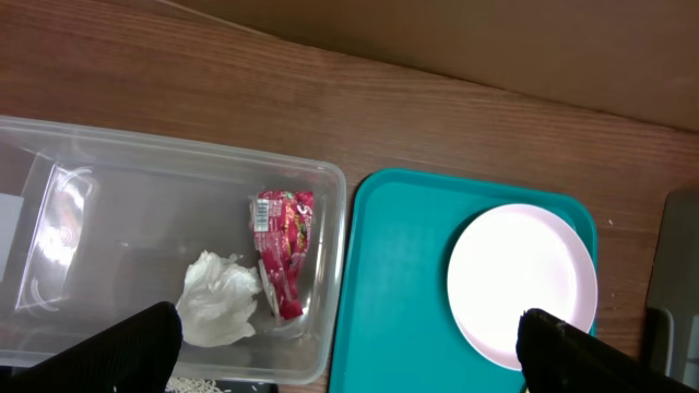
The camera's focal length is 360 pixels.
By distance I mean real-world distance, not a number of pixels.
Find the distance between the spot at pixel x=146, y=155 and the spot at pixel x=566, y=293. Round it. Tell me briefly.
Answer: The distance is about 0.49 metres.
Range to the spot at pixel x=284, y=47? Round it. Tell me briefly.
Answer: About 0.44 metres.
Need depth of the spot at pixel x=566, y=293 from the camera. Round it. Tell me briefly.
Answer: 0.43 metres.
Which of these two is further from the camera: the spot at pixel x=546, y=209, the spot at pixel x=146, y=155? Tell me briefly.
Answer: The spot at pixel x=546, y=209 is the more distant one.
Depth of the spot at pixel x=37, y=115 from the viewer? Round it. Tell me briefly.
Answer: The depth is 0.39 metres.
